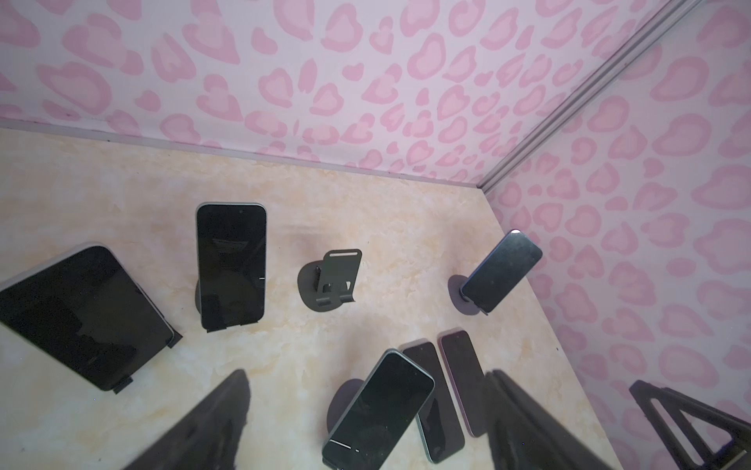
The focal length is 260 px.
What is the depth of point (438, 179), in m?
0.76
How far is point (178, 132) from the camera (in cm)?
46.2
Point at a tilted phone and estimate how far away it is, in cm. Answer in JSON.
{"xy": [81, 317], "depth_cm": 22.0}
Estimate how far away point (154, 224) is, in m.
0.38
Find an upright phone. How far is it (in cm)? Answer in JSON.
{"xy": [232, 264], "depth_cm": 30.5}
